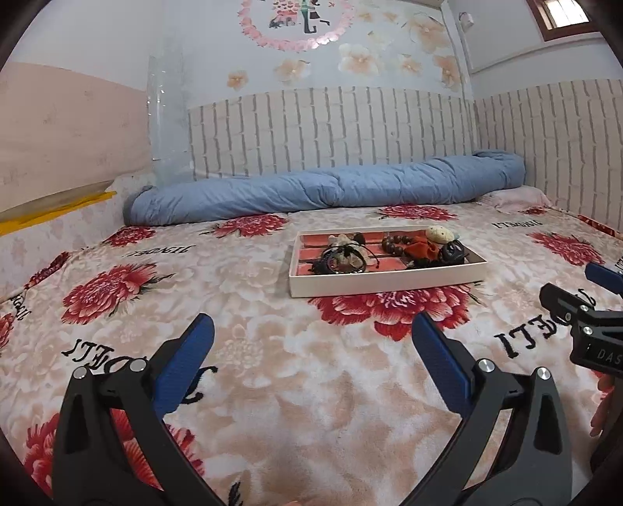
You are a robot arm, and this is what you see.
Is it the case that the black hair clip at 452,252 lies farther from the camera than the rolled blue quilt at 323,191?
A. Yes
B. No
B
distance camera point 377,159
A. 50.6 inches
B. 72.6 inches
A
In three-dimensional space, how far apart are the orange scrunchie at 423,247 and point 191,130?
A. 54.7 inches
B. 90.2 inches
A
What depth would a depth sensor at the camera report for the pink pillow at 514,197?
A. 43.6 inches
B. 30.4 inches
B
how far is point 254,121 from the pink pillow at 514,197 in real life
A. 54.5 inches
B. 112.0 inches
A
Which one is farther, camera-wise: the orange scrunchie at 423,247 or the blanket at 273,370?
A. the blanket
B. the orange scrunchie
B
